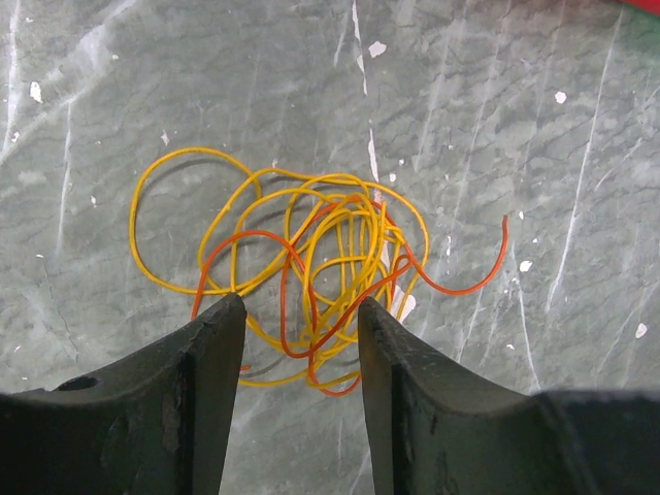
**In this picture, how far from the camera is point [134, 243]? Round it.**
I'd estimate 0.18 meters.

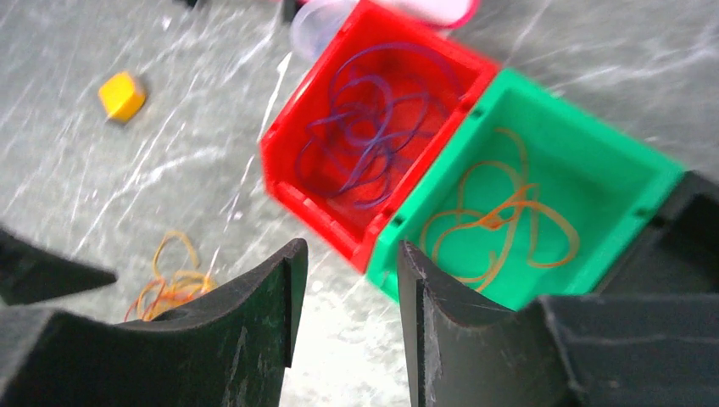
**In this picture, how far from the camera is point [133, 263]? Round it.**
I'd estimate 0.41 meters.

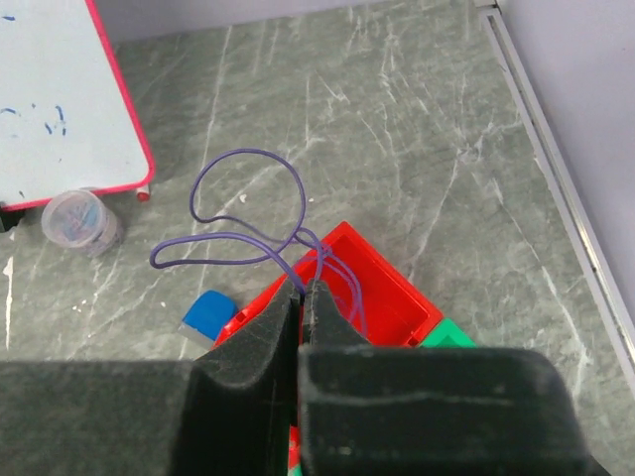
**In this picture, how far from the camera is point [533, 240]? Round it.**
I'd estimate 0.46 meters.

